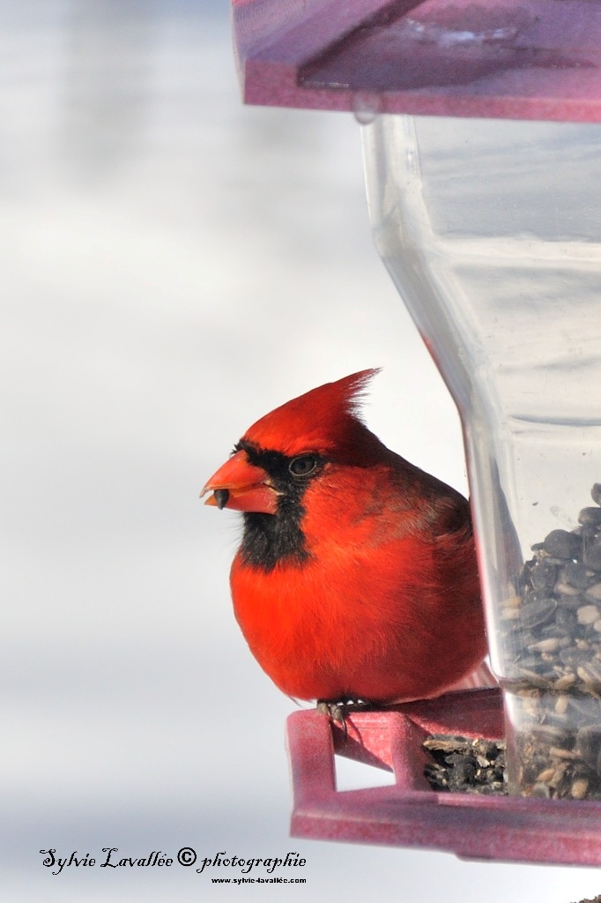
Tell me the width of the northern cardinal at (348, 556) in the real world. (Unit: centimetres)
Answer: Looks like 8.4 cm.
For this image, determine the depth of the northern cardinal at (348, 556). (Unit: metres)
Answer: Somewhere near 0.667 m.
